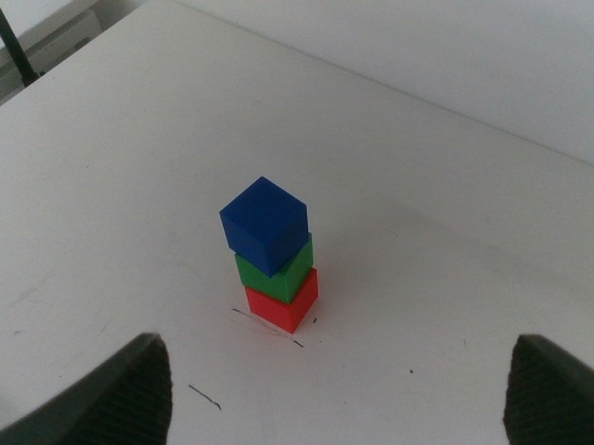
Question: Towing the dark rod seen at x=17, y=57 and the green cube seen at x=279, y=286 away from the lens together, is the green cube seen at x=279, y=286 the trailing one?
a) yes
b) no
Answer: a

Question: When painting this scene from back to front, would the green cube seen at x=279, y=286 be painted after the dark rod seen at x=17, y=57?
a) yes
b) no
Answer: a

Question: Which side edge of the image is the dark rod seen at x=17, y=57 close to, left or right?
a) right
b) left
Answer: b

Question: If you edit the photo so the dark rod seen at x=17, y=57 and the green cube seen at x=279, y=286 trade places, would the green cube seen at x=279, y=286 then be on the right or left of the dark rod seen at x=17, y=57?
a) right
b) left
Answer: b

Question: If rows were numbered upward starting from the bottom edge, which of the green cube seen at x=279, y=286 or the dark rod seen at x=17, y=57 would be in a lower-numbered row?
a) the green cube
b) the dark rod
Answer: a

